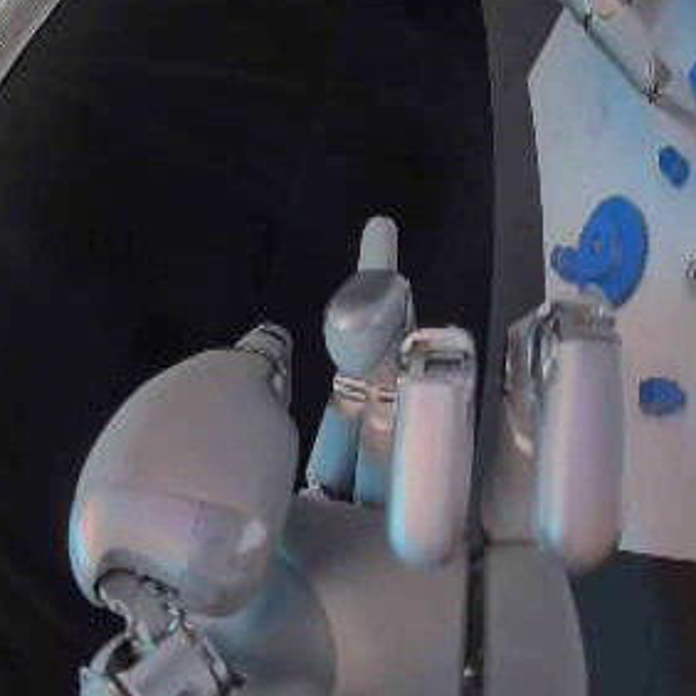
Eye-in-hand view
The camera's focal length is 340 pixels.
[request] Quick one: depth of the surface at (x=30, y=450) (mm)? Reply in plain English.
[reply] Relative to the camera, the surface at (x=30, y=450) sits at a depth of 522 mm.
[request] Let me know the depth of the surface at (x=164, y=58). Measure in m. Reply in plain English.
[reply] The surface at (x=164, y=58) lies at roughly 0.737 m from the camera.
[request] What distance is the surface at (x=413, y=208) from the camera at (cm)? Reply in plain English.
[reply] The distance between the lens and the surface at (x=413, y=208) is 76.6 cm.
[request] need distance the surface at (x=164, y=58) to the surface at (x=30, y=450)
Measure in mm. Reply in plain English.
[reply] distance from the surface at (x=164, y=58) to the surface at (x=30, y=450) is roughly 954 mm
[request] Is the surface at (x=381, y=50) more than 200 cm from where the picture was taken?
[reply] No
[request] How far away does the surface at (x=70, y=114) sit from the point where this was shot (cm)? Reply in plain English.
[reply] The z-distance from the camera to the surface at (x=70, y=114) is 67.6 cm.
